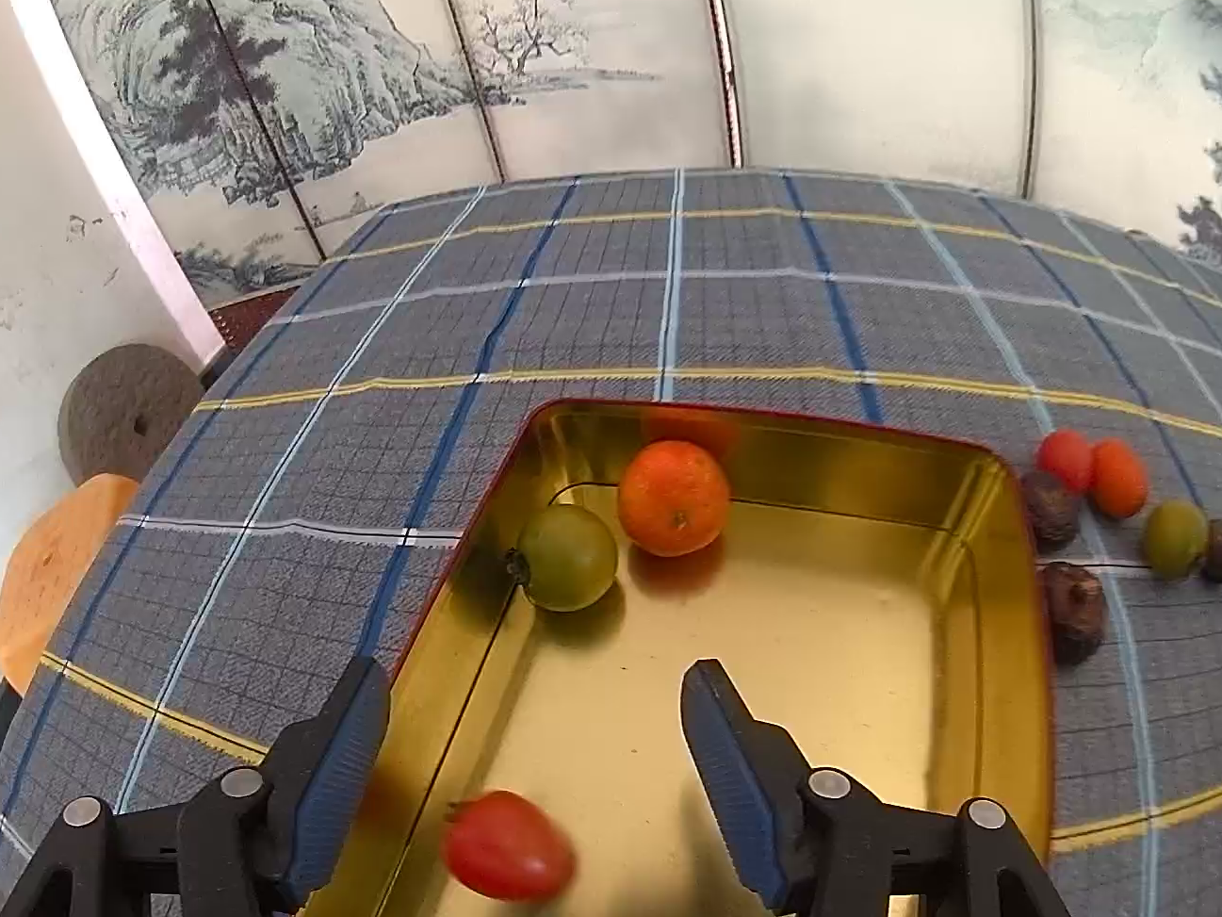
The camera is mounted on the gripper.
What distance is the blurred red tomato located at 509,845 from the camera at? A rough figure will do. 14 cm
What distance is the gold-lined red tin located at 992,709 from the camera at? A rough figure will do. 13 cm
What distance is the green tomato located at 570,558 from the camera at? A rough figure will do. 19 cm
